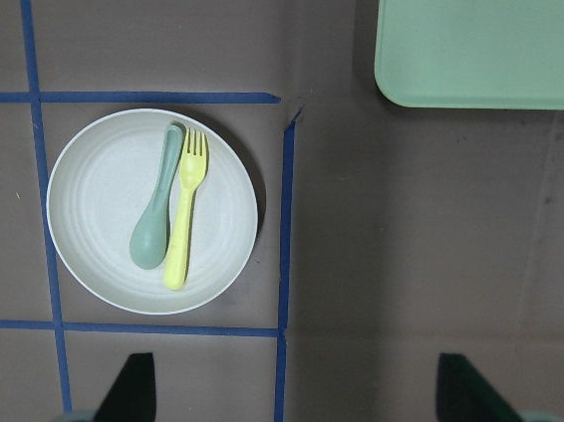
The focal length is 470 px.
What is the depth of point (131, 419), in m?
0.117
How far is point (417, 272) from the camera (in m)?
0.472
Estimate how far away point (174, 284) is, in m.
0.473
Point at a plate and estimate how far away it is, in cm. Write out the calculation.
Pixel: (104, 174)
Edges: (47, 211), (256, 211)
Size in the image = 256 - 47 = 209 px
Actual size ≈ 20.5 cm
Depth = focal length · actual size / size in the image = 470 · 20.5 / 209 = 46.1 cm
